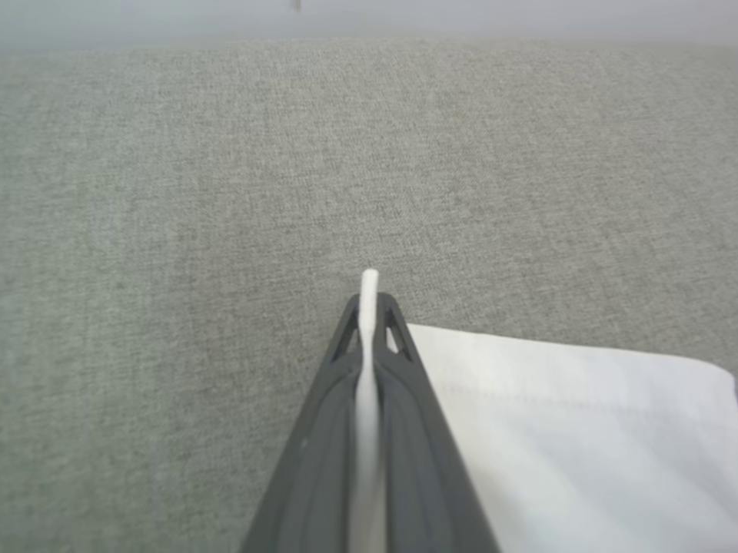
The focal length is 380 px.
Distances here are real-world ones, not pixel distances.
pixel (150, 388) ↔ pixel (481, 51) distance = 0.174 metres.
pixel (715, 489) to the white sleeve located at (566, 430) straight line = 0.043 metres.
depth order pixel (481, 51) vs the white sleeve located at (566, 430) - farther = Pixel (481, 51).
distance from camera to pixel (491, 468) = 0.090 metres.
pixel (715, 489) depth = 0.094 metres.
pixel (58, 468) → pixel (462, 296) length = 0.106 metres.
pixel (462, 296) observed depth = 0.108 metres.
